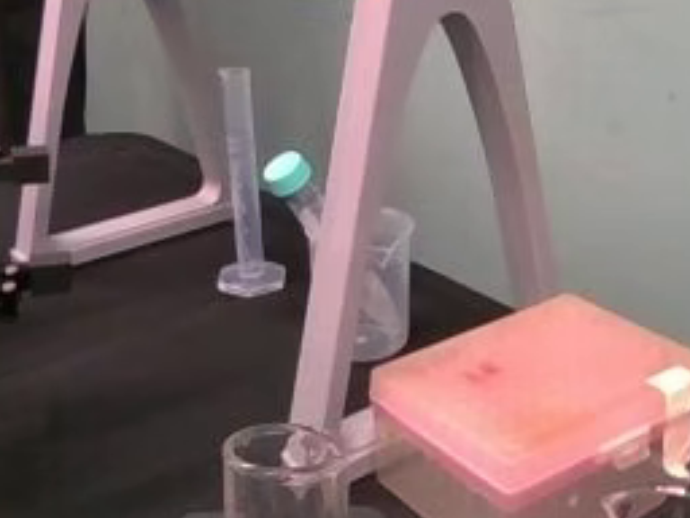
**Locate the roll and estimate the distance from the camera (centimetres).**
Not found.

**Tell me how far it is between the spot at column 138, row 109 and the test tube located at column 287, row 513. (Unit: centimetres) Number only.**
139.3

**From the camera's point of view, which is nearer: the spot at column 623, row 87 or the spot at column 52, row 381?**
spot at column 52, row 381

